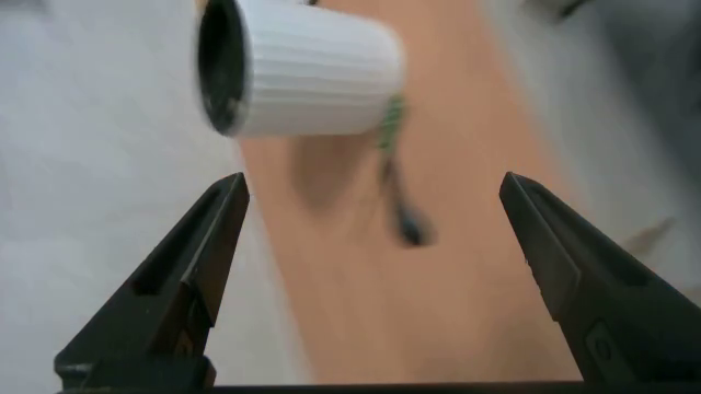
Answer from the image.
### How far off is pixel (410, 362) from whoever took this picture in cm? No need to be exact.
44 centimetres

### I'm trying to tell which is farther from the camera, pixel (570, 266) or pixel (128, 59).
pixel (128, 59)

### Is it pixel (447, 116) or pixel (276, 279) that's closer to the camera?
pixel (447, 116)

